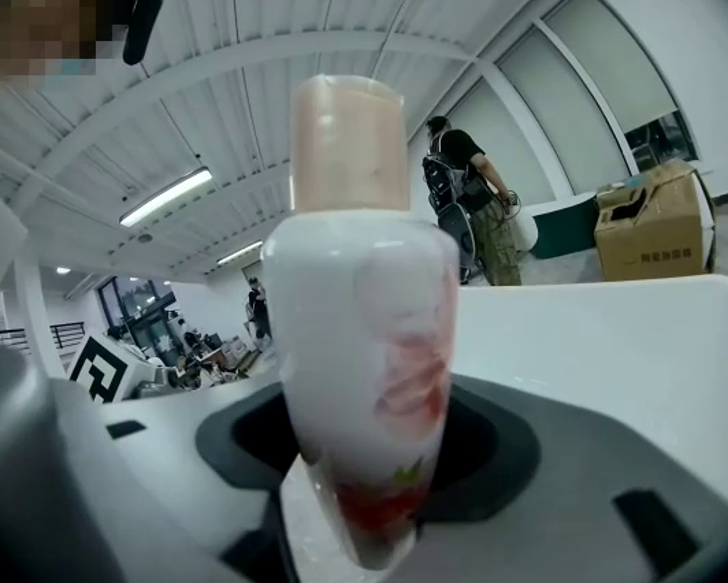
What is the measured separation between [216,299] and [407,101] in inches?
268.58

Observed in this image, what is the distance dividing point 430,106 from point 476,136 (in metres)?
0.950

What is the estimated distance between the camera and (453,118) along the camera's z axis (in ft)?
8.806

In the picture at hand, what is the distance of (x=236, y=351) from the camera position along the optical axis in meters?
5.700

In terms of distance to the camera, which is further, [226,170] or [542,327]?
[226,170]

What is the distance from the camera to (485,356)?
3.638 feet

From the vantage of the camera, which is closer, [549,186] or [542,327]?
[542,327]

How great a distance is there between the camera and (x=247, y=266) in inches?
219.72

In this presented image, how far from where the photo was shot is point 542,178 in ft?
6.911

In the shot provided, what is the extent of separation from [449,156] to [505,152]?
2194mm

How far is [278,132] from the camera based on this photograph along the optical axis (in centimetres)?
208.8

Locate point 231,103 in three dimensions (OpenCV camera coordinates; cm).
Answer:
(-131.0, -180.1, 133.2)

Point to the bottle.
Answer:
(363, 329)

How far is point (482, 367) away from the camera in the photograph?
1.111 m

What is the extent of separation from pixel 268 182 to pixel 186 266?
3341 mm

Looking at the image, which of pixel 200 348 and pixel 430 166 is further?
pixel 200 348

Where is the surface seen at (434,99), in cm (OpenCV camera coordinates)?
(117.6, -312.1, 246.5)

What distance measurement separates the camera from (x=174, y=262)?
374.1cm
